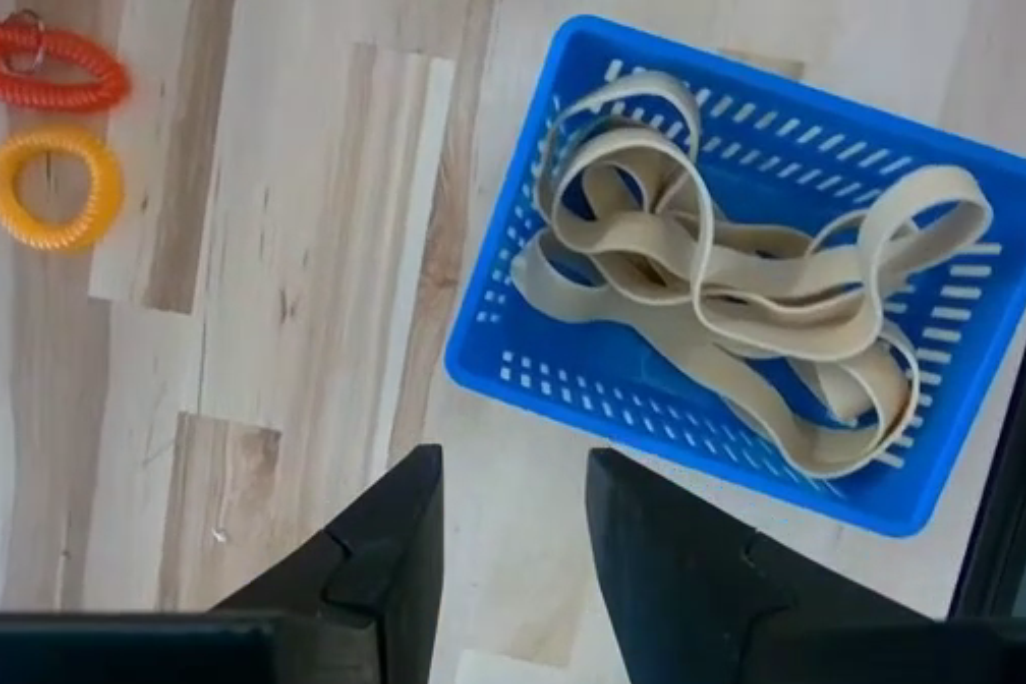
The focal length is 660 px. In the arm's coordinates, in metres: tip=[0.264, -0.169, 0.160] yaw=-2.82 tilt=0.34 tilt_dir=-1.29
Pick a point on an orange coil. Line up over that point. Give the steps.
Orange coil: pixel (9, 37)
Spot straight below the gripper: (473, 413)
Offset right in the image ≈ -0.177 m
Offset up in the image ≈ 0.144 m
Image right, in the arm's axes = (cos(yaw), sin(yaw)) = (cos(-2.82), sin(-2.82)) = (-0.949, -0.316)
Image up, in the arm's axes = (-sin(yaw), cos(yaw)) = (0.316, -0.949)
Move = offset right × image right + offset up × image up = -0.177 × (-0.949, -0.316) + 0.144 × (0.316, -0.949) = (0.213, -0.081) m
Goal = tip + move = (0.264, -0.169) + (0.213, -0.081) = (0.477, -0.250) m
Length of the move = √(0.213² + (-0.081)²) = 0.228 m
Lined up to begin with (within 0.02 m)? 0.228 ≥ 0.02, so no
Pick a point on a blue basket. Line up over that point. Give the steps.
Blue basket: pixel (805, 151)
Spot straight below the gripper: (473, 413)
Offset right in the image ≈ 0.104 m
Offset up in the image ≈ 0.089 m
Image right, in the arm's axes = (cos(yaw), sin(yaw)) = (cos(-2.82), sin(-2.82)) = (-0.949, -0.316)
Image up, in the arm's axes = (-sin(yaw), cos(yaw)) = (0.316, -0.949)
Move = offset right × image right + offset up × image up = 0.104 × (-0.949, -0.316) + 0.089 × (0.316, -0.949) = (-0.071, -0.117) m
Goal = tip + move = (0.264, -0.169) + (-0.071, -0.117) = (0.193, -0.286) m
Length of the move = √((-0.071)² + (-0.117)²) = 0.137 m
Lined up to begin with (within 0.02 m)? 0.137 ≥ 0.02, so no
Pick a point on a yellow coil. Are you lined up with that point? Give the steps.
Yellow coil: pixel (72, 235)
Spot straight below the gripper: (473, 413)
Offset right in the image ≈ -0.159 m
Offset up in the image ≈ 0.071 m
Image right, in the arm's axes = (cos(yaw), sin(yaw)) = (cos(-2.82), sin(-2.82)) = (-0.949, -0.316)
Image up, in the arm's axes = (-sin(yaw), cos(yaw)) = (0.316, -0.949)
Move = offset right × image right + offset up × image up = -0.159 × (-0.949, -0.316) + 0.071 × (0.316, -0.949) = (0.173, -0.017) m
Goal = tip + move = (0.264, -0.169) + (0.173, -0.017) = (0.437, -0.186) m
Length of the move = √(0.173² + (-0.017)²) = 0.174 m
Lined up (within 0.02 m)? 0.174 ≥ 0.02, so no
